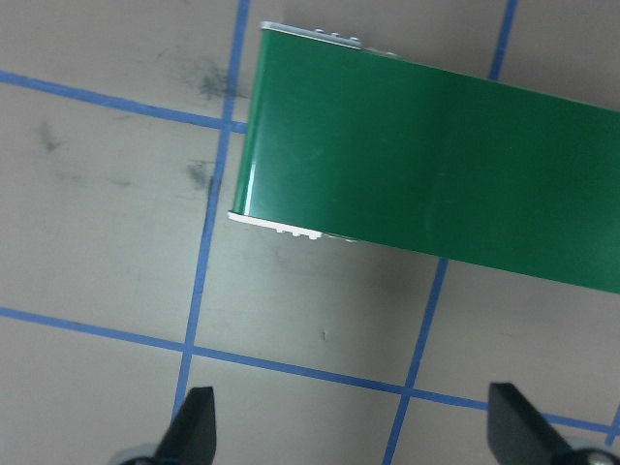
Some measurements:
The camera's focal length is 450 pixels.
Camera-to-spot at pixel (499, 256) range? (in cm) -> about 39.1 centimetres
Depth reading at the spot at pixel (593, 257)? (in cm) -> about 39.4 centimetres
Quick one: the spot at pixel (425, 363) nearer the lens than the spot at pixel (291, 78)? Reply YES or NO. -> NO
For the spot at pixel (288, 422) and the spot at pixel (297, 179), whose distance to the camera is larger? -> the spot at pixel (288, 422)
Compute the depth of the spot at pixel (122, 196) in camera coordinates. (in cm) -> about 44.6 centimetres
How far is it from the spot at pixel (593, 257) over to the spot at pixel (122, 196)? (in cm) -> about 44.4 centimetres
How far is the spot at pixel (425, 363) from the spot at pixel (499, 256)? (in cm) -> about 15.8 centimetres
